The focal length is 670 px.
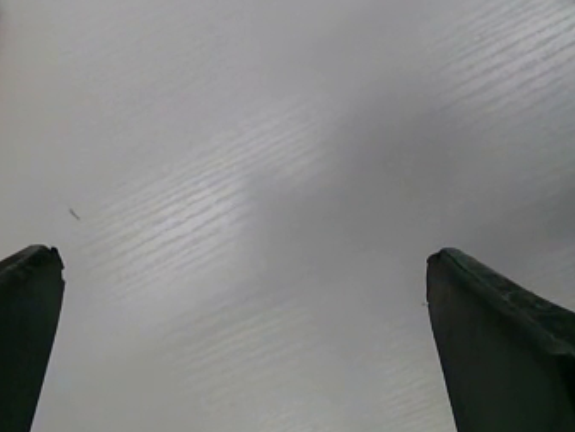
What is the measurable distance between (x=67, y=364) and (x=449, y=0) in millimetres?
242

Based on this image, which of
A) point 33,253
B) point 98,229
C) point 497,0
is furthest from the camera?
point 98,229

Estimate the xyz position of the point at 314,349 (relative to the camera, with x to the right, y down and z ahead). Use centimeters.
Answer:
(1.2, 6.0, 30.8)

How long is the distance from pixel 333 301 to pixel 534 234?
93mm

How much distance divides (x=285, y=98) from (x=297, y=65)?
0.015 meters

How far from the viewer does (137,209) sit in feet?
1.012

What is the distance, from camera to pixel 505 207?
29.5cm

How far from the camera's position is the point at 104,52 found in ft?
0.994

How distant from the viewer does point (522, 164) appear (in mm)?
293

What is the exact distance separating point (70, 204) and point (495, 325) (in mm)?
245

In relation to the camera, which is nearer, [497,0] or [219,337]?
[497,0]

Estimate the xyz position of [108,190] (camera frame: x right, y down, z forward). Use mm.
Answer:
(-84, -12, 309)

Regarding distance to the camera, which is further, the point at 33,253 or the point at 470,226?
the point at 470,226

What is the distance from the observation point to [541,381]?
9.1 cm

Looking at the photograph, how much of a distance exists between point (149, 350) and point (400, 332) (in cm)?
11.6

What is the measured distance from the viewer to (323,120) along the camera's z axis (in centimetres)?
29.9

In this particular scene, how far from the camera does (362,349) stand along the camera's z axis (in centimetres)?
30.6

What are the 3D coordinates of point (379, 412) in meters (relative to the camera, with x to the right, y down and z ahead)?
(0.042, 0.089, 0.308)

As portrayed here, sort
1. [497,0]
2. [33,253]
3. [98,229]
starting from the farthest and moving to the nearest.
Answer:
[98,229] → [497,0] → [33,253]

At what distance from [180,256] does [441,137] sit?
0.425ft

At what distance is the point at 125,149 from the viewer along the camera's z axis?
1.005 feet

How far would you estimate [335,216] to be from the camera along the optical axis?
0.302m

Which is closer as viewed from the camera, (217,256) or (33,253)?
(33,253)
